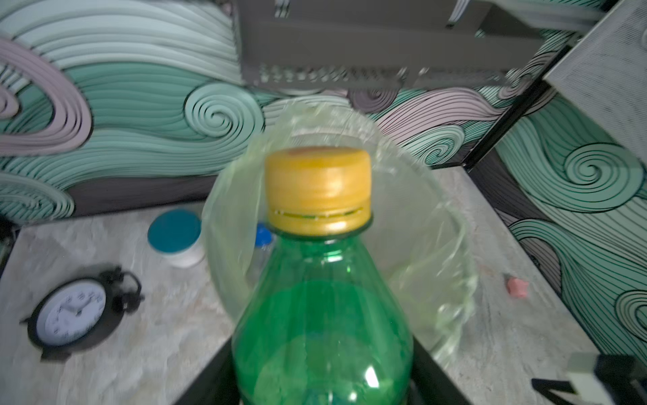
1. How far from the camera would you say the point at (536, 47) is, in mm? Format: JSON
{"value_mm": 285}
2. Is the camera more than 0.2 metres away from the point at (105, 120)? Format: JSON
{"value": true}
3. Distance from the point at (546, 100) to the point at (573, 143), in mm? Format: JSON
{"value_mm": 117}
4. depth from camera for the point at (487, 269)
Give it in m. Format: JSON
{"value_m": 0.561}
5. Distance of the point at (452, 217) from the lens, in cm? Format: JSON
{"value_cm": 25.1}
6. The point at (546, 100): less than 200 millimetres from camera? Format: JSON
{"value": false}
